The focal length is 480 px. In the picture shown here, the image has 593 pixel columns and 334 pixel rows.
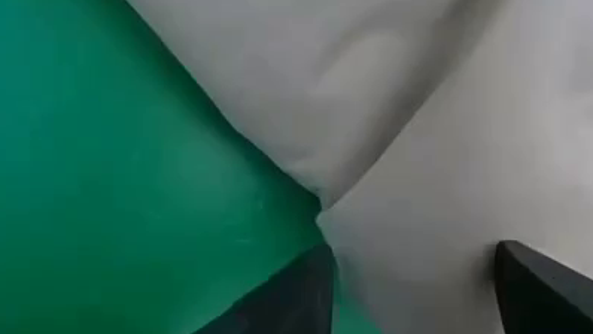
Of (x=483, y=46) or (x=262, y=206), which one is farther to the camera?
(x=262, y=206)

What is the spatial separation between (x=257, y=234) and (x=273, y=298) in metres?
0.069

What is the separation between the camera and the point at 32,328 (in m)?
0.127

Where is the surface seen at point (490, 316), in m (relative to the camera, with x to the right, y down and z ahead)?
(0.048, 0.037, 0.113)

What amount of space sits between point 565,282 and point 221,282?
0.095 m

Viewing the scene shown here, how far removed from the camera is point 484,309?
11.2 cm

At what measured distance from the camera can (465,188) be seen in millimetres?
111

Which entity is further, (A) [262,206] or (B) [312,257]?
(A) [262,206]

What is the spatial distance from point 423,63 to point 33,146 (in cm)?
9.8

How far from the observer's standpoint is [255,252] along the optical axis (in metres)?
0.146

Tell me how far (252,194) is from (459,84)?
67 millimetres

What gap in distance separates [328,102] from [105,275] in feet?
0.241

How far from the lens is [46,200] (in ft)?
0.421

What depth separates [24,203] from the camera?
127mm

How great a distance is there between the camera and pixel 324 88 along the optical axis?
0.392 ft

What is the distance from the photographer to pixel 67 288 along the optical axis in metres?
0.130

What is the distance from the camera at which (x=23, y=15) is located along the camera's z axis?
12.6cm

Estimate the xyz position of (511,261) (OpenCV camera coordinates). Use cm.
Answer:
(4.2, 1.8, 8.9)

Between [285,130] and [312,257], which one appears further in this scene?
[285,130]

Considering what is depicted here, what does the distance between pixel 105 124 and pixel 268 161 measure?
44mm

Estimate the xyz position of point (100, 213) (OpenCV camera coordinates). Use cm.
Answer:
(-5.0, 1.2, 13.2)
